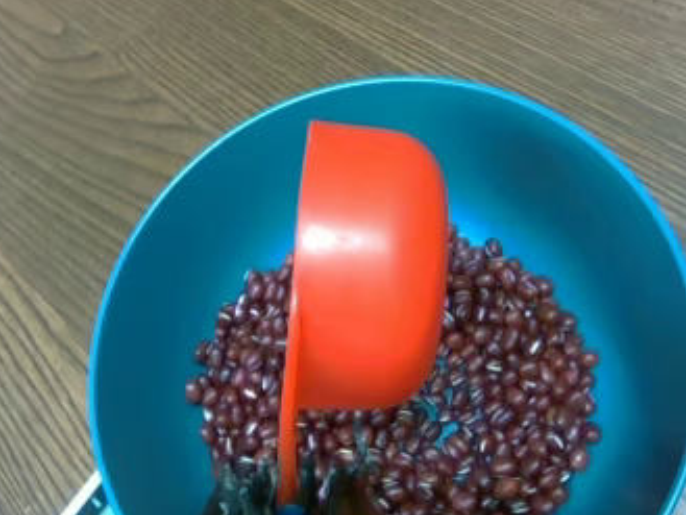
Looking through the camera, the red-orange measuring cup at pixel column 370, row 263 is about 0.112 m away.
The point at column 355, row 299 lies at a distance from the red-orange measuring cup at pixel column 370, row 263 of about 0.006 m.
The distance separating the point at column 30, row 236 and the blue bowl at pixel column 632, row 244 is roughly 0.297 m.
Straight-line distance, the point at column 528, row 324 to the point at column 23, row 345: 0.241 m.
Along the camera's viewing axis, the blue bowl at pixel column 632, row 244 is 0.189 m out.
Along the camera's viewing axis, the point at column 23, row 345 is 0.326 m out.
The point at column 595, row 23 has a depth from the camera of 0.333 m.
